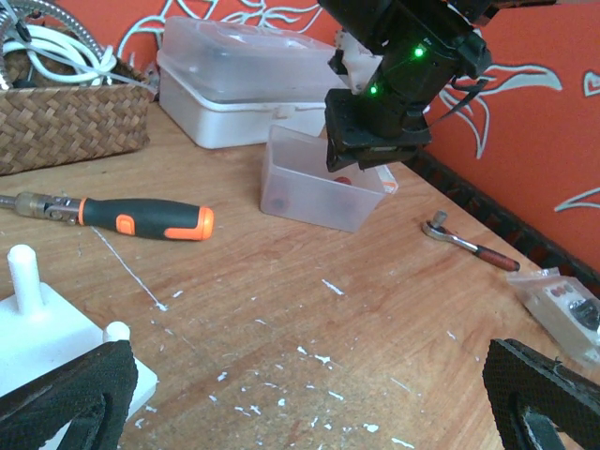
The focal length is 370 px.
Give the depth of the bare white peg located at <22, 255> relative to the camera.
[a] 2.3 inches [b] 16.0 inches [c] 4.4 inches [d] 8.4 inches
d
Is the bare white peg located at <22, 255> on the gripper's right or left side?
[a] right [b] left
b
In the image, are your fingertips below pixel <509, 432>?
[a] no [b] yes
a
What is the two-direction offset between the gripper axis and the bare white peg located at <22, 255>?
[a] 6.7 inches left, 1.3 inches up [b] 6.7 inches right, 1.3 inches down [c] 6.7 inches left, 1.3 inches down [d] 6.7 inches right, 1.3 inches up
c
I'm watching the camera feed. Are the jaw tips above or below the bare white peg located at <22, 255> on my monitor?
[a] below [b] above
a
